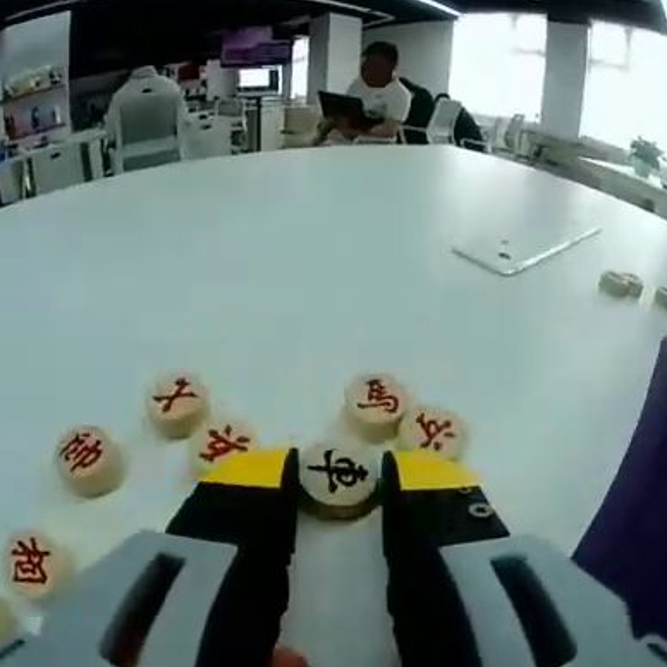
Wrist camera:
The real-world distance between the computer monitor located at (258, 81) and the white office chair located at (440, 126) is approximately 1757 millimetres.
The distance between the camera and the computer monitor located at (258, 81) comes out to 2625 millimetres.
